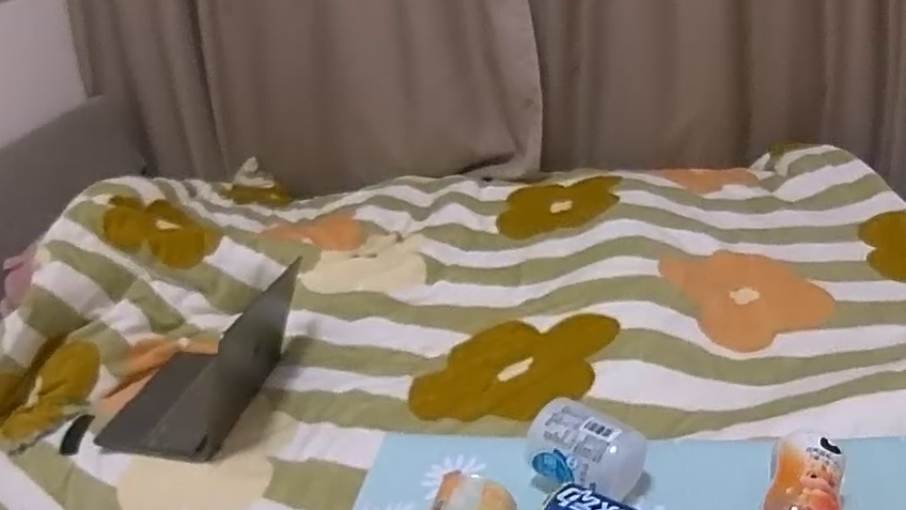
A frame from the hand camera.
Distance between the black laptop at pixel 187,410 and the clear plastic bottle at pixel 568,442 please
The segment joining the black laptop at pixel 187,410 and the clear plastic bottle at pixel 568,442 has a length of 71.5 centimetres.

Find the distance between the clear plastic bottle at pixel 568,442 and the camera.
The clear plastic bottle at pixel 568,442 has a depth from the camera of 47.4 centimetres.

